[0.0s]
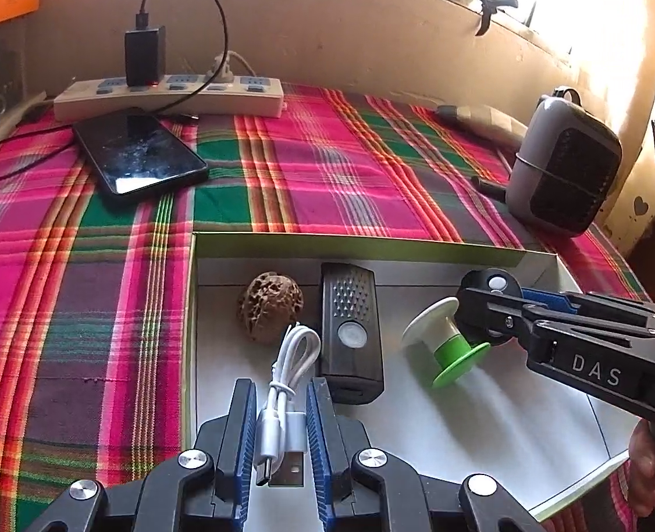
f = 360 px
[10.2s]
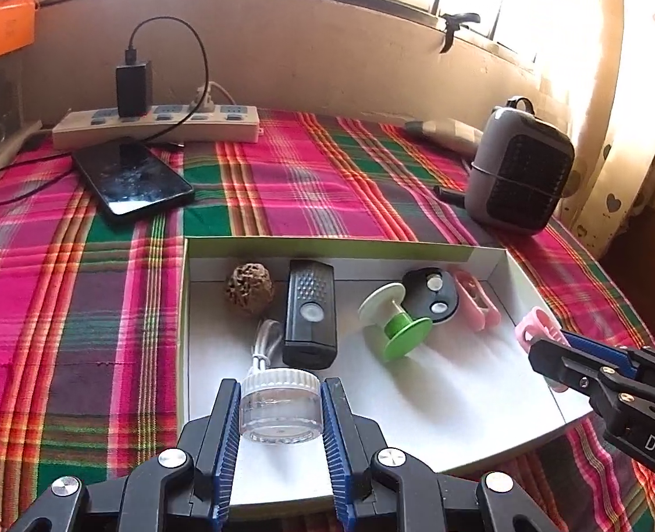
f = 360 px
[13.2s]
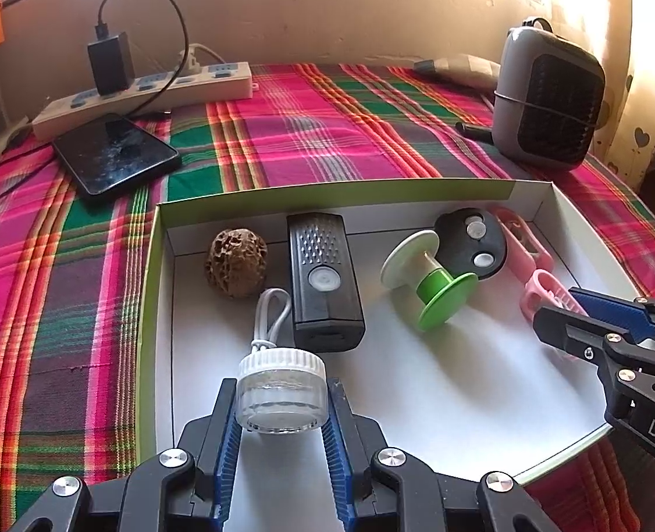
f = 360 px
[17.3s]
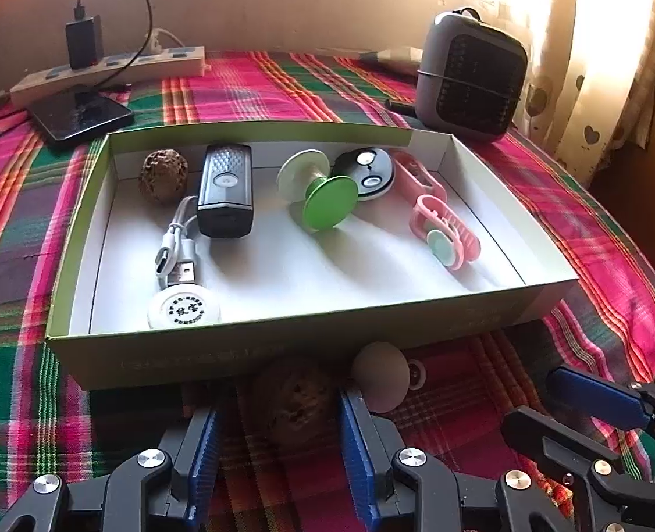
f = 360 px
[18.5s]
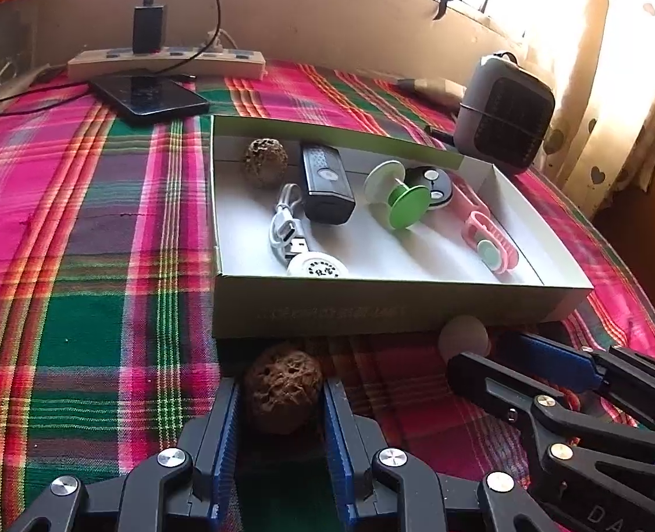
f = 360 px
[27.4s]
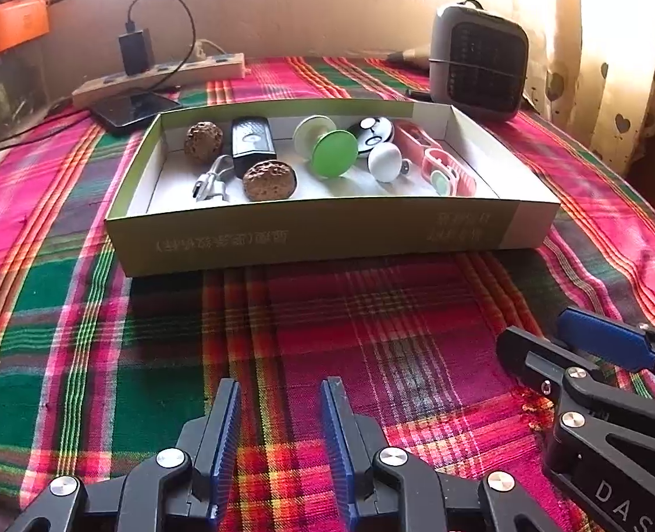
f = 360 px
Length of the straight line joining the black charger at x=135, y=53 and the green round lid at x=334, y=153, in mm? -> I'd say 387 millimeters.
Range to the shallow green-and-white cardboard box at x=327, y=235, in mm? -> That's 161 millimeters.
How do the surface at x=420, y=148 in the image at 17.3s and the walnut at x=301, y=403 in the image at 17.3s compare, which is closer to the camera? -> the walnut at x=301, y=403 in the image at 17.3s
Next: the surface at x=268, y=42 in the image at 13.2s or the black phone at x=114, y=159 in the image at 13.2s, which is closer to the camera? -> The black phone at x=114, y=159 in the image at 13.2s, I think.
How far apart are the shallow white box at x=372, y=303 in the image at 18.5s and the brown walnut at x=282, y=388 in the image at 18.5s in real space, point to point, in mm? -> The distance is about 51 millimeters.
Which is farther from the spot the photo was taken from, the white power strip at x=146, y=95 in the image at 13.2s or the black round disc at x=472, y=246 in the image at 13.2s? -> The white power strip sits farther back.
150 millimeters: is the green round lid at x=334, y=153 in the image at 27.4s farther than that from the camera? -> yes
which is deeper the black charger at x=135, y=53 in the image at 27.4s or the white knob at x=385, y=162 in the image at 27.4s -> The black charger, by depth.
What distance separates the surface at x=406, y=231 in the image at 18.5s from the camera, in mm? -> It's roughly 229 millimeters from the lens.
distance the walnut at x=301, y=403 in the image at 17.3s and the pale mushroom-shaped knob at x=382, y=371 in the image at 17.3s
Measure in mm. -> I'd say 30 millimeters.
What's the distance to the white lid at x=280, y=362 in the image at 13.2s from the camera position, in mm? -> I'd estimate 96 millimeters.
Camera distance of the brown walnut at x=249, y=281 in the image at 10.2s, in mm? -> That's 187 millimeters.
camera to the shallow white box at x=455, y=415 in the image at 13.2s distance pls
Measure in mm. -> The camera is 130 millimeters from the shallow white box at x=455, y=415 in the image at 13.2s.
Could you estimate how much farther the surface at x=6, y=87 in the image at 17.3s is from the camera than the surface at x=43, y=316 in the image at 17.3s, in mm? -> Roughly 221 millimeters.
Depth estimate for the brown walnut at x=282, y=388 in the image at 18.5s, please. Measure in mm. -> That's 106 millimeters.
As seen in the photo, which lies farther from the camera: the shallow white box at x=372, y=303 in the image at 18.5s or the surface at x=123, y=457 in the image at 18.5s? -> Farther: the shallow white box at x=372, y=303 in the image at 18.5s
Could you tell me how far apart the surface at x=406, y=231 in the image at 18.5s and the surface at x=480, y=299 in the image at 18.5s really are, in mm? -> About 83 millimeters.
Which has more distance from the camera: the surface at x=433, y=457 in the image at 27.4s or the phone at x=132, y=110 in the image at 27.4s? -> The phone at x=132, y=110 in the image at 27.4s, it's more distant.
